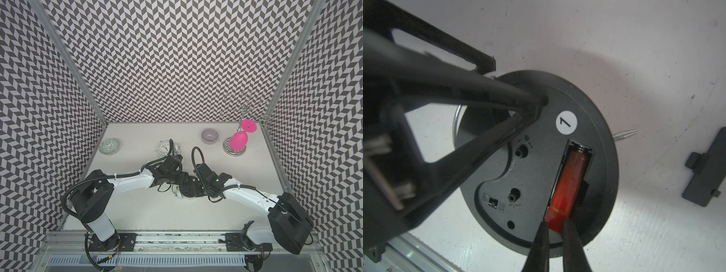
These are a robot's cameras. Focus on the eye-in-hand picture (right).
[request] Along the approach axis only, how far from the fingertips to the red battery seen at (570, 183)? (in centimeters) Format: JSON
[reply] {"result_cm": 1.1}
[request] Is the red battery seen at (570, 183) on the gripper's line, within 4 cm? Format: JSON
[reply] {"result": true}
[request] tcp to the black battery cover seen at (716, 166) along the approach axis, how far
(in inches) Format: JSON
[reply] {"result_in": 1.1}
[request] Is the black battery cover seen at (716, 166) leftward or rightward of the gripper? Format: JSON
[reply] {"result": "right"}
